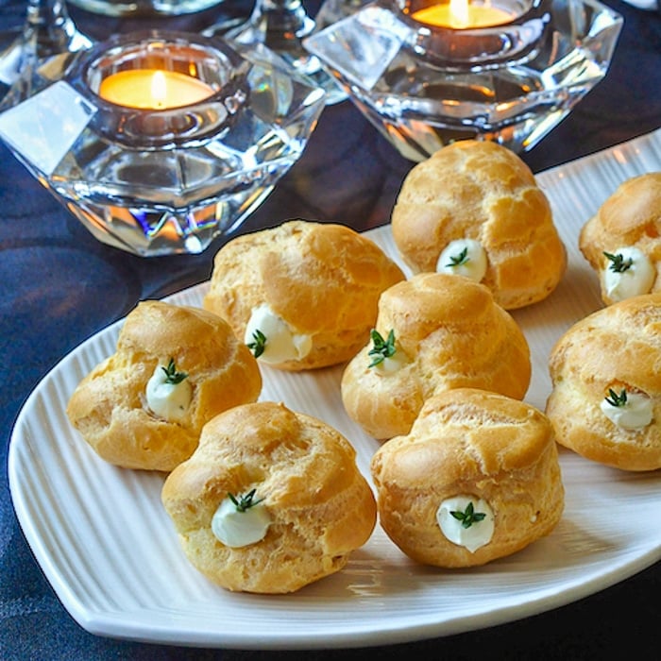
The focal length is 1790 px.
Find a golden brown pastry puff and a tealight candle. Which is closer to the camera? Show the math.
Golden brown pastry puff: pixel (269, 500), depth: about 41.2 cm
Tealight candle: pixel (153, 89), depth: about 56.0 cm
Compare the depths: 41.2 < 56.0
Closer to the camera: golden brown pastry puff
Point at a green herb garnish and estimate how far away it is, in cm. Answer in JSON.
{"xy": [381, 347], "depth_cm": 46.2}
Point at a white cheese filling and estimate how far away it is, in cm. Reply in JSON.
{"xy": [276, 337], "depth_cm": 48.4}
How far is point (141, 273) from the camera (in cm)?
55.7
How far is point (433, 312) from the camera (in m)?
0.460
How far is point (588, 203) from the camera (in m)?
0.556
